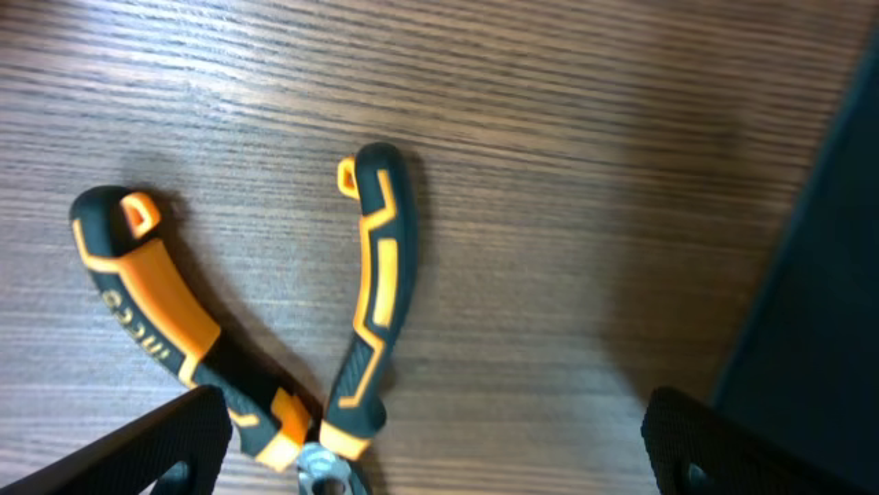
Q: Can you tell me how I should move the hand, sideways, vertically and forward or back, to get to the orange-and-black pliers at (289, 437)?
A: 4.8 cm to the left, 4.6 cm down and 3.1 cm forward
